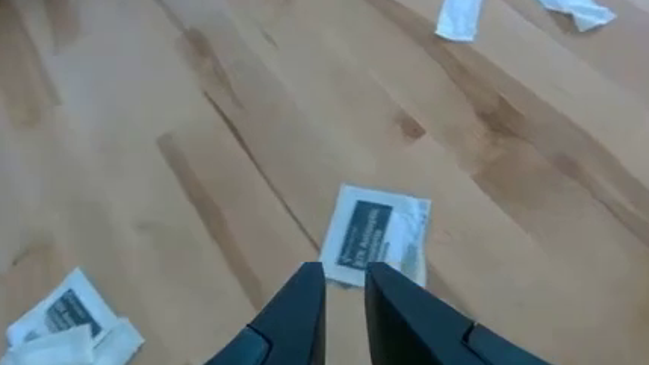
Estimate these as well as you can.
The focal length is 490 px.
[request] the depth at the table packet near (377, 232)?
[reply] Approximately 25.4 centimeters
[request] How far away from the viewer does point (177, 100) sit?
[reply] Approximately 32.5 centimeters
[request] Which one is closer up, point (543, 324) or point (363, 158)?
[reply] Point (543, 324)
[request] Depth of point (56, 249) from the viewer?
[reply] Approximately 29.9 centimeters
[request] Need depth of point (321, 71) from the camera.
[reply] Approximately 30.6 centimeters
